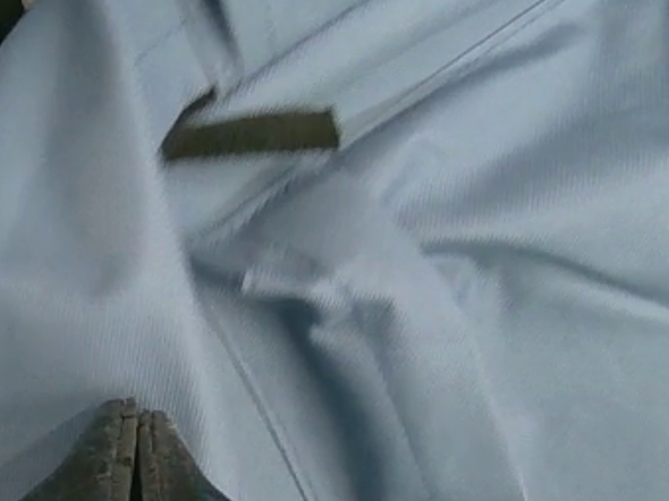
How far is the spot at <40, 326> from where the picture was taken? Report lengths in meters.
0.150 m
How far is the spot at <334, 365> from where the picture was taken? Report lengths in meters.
0.204 m
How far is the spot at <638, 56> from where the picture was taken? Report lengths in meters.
0.282 m
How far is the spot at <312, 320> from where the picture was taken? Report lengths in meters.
0.203 m
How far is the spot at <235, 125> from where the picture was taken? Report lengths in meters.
0.202 m
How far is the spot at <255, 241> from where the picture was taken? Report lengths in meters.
0.205 m
